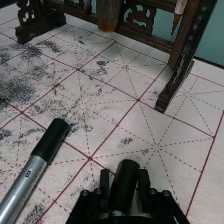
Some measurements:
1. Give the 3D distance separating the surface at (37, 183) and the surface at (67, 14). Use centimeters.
Straight line: 34.2 cm.
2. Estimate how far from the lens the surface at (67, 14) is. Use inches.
It's about 15.7 in away.
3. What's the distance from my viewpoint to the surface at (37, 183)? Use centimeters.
Roughly 17.8 cm from the viewpoint.
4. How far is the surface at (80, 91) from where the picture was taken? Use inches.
I'd say 10.1 in.
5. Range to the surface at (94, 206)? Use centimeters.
It's about 13.0 cm away.
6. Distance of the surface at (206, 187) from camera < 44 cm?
Yes.
